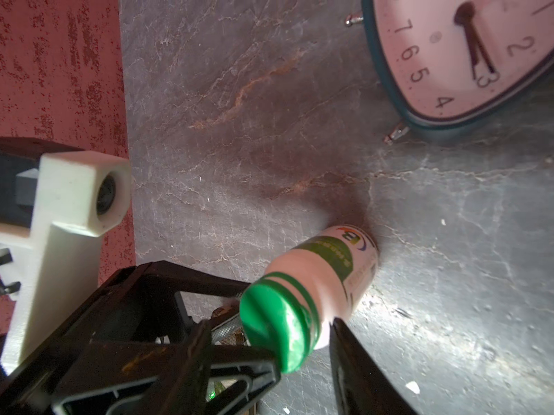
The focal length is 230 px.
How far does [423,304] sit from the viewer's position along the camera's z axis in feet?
0.559

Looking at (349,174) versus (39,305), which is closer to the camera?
(39,305)

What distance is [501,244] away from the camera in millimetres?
140

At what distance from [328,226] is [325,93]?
102 millimetres

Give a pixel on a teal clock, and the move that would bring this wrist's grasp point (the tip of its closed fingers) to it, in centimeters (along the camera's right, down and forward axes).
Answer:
[478, 61], offset (8.9, -10.6, 0.4)

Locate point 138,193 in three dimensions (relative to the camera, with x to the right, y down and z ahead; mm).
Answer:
(-269, -25, 440)

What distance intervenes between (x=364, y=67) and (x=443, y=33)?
0.218ft

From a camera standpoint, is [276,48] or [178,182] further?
[178,182]

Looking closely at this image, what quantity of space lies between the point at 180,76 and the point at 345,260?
0.301 metres

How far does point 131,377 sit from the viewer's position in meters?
0.086

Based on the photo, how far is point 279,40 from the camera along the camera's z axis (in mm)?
205

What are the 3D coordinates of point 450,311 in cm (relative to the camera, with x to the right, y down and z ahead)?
(11.5, 6.5, 16.1)

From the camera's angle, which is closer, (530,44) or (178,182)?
(530,44)

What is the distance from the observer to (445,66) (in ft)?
0.350

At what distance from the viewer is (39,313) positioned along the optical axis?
94 millimetres

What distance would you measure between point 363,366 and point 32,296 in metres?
0.124

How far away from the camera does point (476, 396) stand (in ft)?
0.526

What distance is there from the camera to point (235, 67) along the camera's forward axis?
0.788 feet
